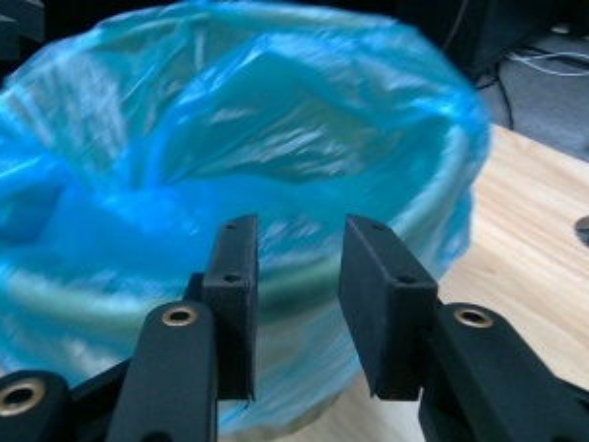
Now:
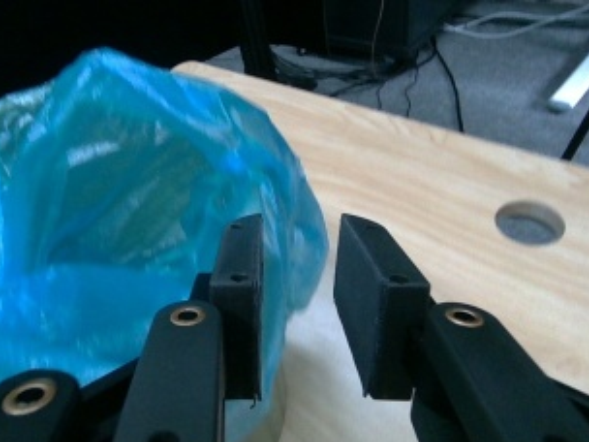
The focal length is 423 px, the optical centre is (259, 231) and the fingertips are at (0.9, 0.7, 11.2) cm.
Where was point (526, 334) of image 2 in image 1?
out of view
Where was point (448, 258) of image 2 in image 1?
[524, 254]
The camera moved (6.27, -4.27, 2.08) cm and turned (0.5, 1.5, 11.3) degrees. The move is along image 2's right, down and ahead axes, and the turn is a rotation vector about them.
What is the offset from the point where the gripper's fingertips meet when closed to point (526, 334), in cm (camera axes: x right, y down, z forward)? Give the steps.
Same point in image 1: out of view, so can't triangulate
Estimated depth ≈ 28.6 cm
Right of the camera ≈ 18.2 cm
Down from the camera ≈ 7.0 cm
From the fingertips = (right, down, depth) − fingertips = (18.2, 7.0, 28.6) − (0.9, 0.7, 11.2) = (17.3, 6.3, 17.4) cm
Would closing now pinch that exact spot? no
